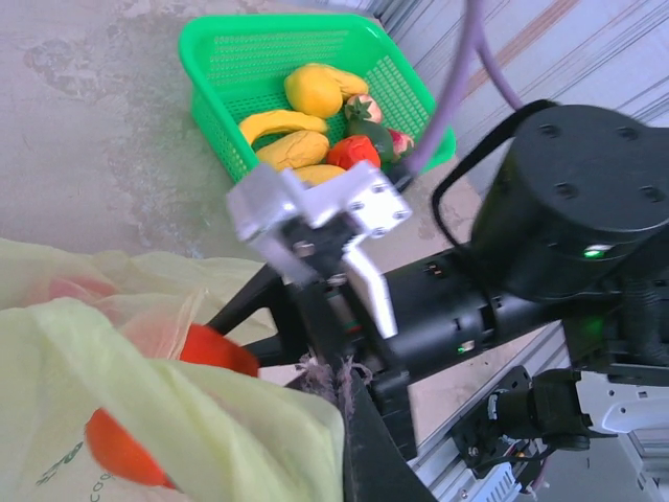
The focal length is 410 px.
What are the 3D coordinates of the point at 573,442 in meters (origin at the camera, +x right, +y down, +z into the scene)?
(0.282, 0.225, 0.467)

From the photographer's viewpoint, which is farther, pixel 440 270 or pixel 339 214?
pixel 440 270

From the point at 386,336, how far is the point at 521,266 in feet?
0.202

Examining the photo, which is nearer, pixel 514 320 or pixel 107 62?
pixel 514 320

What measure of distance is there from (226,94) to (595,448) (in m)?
0.793

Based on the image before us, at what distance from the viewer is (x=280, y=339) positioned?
21.9cm

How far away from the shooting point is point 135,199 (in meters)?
0.422

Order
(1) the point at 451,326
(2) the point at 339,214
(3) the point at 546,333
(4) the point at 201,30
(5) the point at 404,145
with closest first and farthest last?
(2) the point at 339,214
(1) the point at 451,326
(4) the point at 201,30
(5) the point at 404,145
(3) the point at 546,333

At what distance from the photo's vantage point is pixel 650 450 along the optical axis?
0.726 metres

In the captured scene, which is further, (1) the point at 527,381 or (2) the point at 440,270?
(1) the point at 527,381

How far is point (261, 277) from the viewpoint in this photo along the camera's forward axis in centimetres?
21.7

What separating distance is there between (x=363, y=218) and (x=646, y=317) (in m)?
0.148

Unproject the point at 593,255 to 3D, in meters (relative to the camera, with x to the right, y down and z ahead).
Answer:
(0.091, 0.003, 0.140)

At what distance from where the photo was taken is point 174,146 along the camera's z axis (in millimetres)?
472

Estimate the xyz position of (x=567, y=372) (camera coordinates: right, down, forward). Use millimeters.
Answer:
(281, 147, 479)

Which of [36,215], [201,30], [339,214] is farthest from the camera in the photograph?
[201,30]

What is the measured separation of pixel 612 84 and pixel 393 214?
2.327 ft

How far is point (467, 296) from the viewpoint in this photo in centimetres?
18.9

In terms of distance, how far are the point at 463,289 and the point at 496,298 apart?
0.051ft

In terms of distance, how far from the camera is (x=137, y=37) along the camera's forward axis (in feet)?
1.661

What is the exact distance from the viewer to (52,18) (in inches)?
17.91

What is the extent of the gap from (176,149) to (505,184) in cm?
41.5

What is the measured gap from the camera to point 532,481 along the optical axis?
0.562 metres
